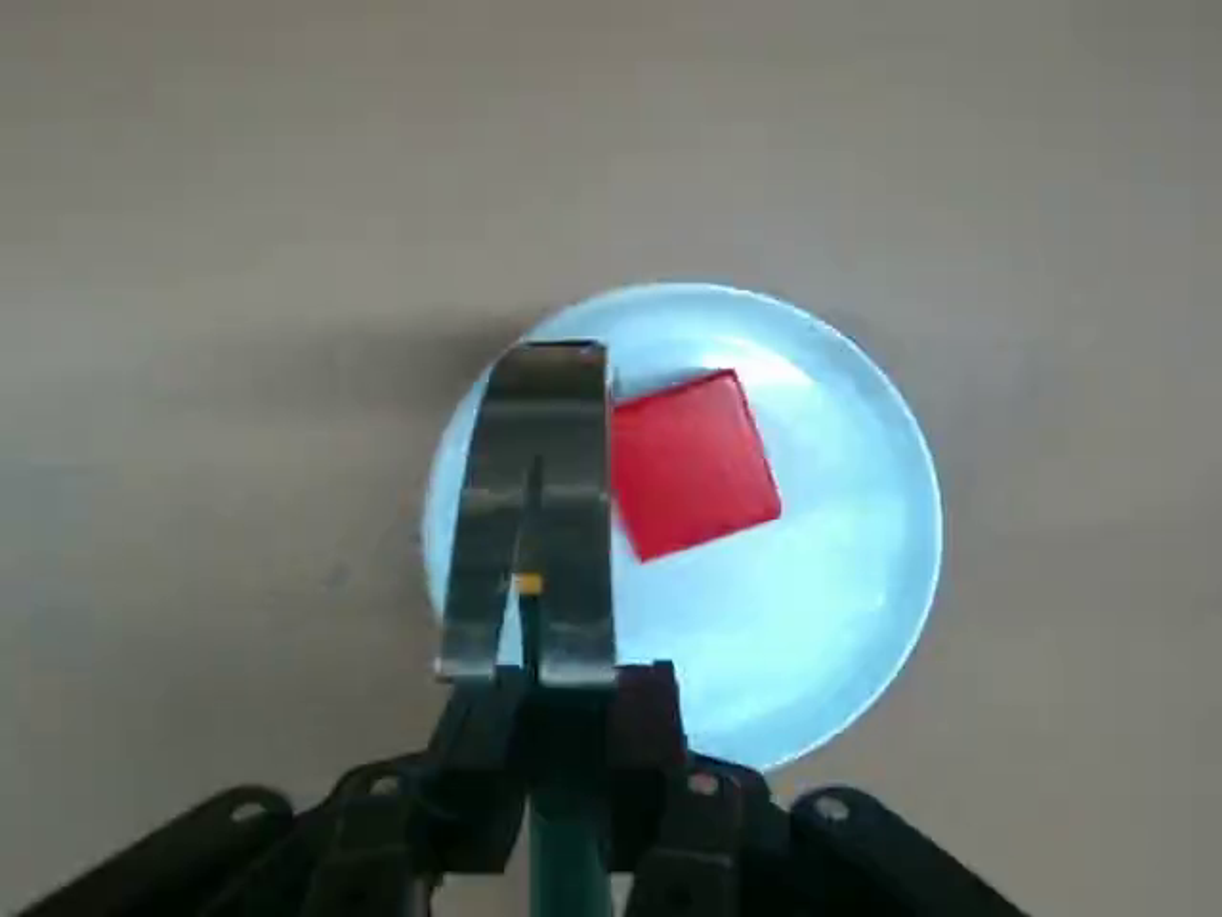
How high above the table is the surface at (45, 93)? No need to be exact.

0 centimetres

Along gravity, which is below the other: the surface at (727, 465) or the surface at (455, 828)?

the surface at (727, 465)

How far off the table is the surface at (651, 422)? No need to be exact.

5 centimetres

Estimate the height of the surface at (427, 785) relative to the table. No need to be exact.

18 centimetres

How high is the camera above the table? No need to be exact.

27 centimetres

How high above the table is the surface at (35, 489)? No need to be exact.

0 centimetres

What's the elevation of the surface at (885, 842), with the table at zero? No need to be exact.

19 centimetres

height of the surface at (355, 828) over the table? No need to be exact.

19 centimetres

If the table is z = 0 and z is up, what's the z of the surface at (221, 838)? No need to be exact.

19 centimetres

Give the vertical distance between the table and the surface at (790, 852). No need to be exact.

18 centimetres

